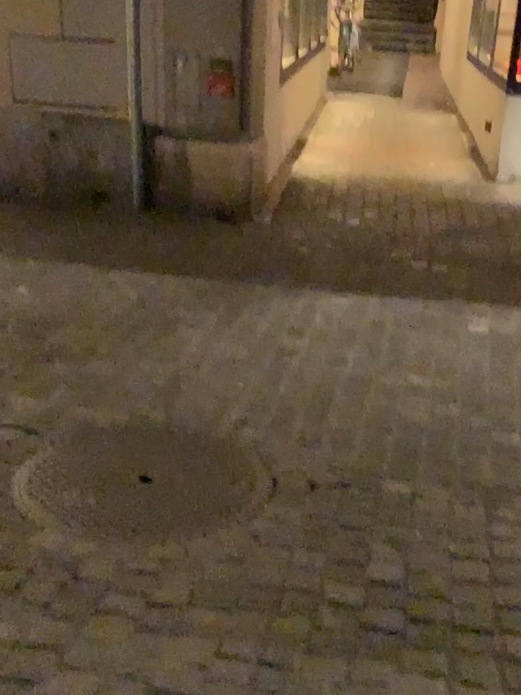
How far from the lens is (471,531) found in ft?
8.29

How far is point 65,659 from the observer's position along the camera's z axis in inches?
76.3

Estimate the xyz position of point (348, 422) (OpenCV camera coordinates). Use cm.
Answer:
(29, 25, 319)

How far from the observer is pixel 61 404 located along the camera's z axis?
324cm

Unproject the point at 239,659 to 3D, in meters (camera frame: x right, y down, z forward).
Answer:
(-0.05, 0.65, 1.97)

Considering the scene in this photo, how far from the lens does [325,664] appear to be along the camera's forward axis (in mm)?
1965

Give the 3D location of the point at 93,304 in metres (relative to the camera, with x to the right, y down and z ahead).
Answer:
(-0.71, -0.18, 4.20)

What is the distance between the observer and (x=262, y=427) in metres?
3.14

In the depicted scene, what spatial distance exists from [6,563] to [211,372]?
4.63 feet

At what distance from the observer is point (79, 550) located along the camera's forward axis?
7.75 feet

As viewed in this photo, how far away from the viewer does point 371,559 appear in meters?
2.37

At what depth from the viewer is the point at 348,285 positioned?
4.60 m

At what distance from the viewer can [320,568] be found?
2323 mm
